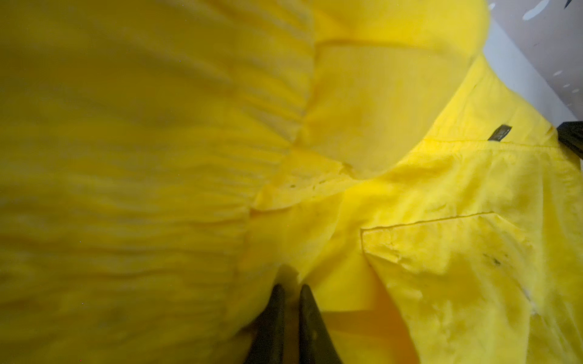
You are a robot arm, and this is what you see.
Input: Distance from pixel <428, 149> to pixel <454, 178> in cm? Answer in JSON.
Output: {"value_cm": 3.1}
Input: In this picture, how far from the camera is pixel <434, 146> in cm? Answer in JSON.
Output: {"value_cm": 15.0}
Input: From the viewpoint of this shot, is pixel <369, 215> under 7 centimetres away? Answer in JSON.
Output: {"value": false}
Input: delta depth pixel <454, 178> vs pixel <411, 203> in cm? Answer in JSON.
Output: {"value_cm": 2.1}
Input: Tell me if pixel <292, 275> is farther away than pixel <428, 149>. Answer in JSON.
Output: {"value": false}
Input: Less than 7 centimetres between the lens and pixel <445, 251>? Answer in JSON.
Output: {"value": false}
